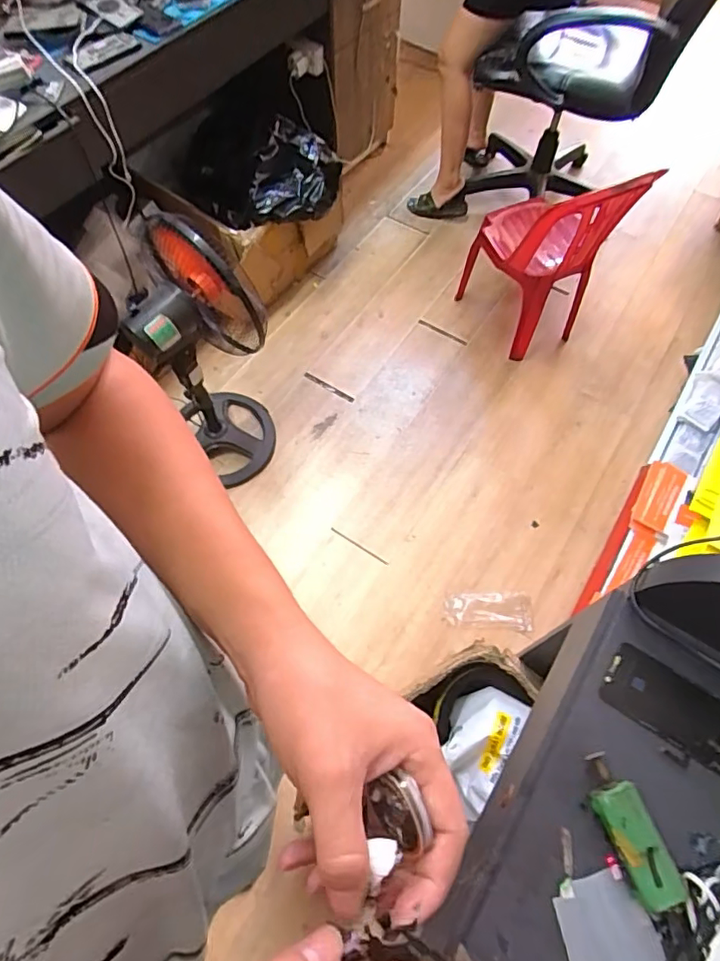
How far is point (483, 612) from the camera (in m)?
1.43
